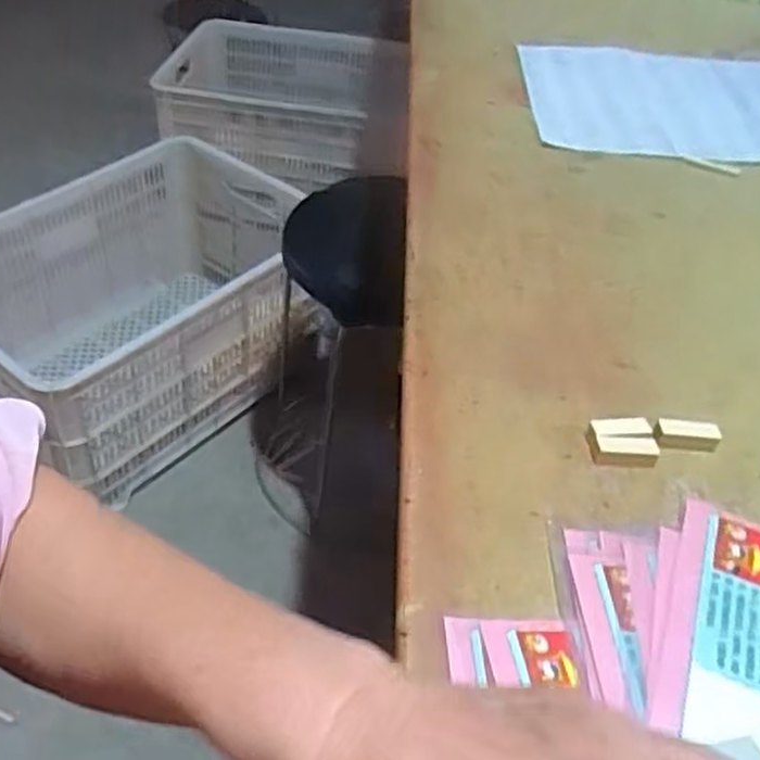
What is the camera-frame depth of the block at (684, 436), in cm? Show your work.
Edge pixels: (654, 430), (722, 438)
Physical size across the line of sight ≈ 3.5 cm
Size in the image = √((722 − 654)² + (438 − 430)²) = 68 px
Focal length ≈ 780 px
Distance from the camera = focal length × physical size / size in the image = 780 × 3.5 / 68 = 40.1 cm
